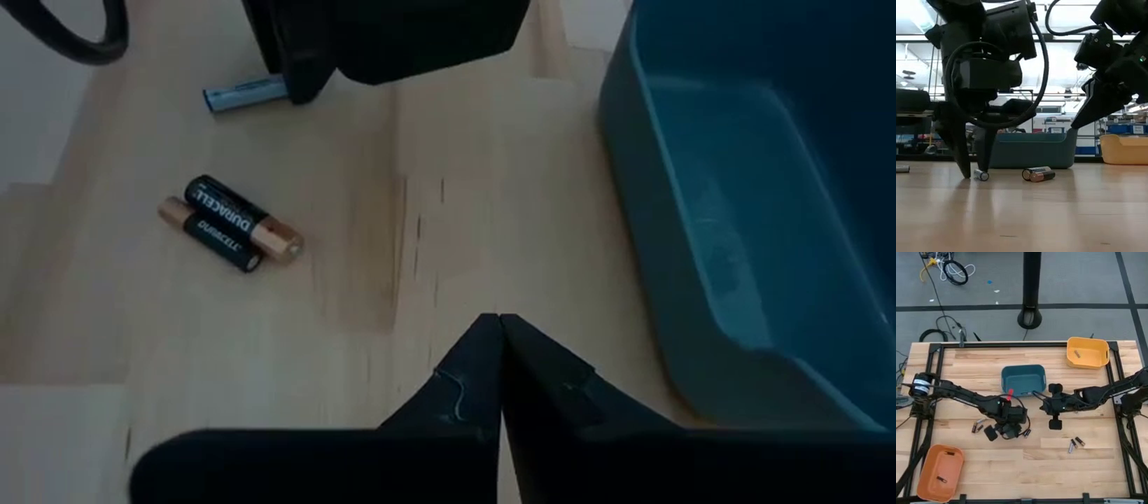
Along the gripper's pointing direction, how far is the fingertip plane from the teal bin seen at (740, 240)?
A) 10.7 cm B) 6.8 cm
A
